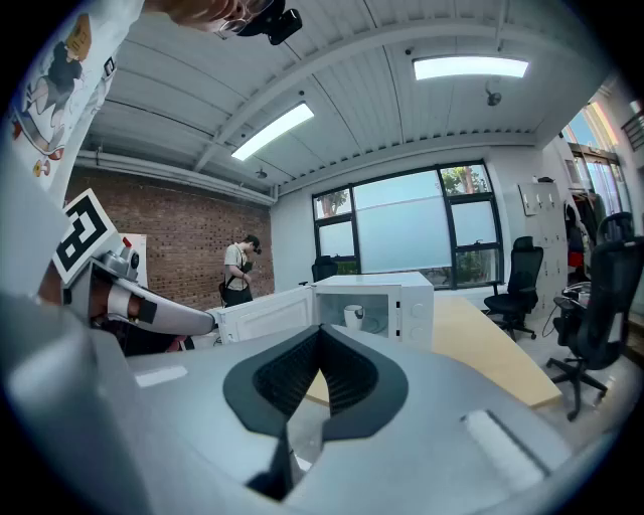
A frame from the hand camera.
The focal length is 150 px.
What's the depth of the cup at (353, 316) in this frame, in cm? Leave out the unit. 56
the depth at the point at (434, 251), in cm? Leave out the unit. 220
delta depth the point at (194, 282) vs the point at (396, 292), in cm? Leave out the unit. 166
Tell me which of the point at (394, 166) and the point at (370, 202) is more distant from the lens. point at (370, 202)
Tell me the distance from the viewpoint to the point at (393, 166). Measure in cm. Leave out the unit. 228
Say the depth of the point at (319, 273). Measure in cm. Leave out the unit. 272
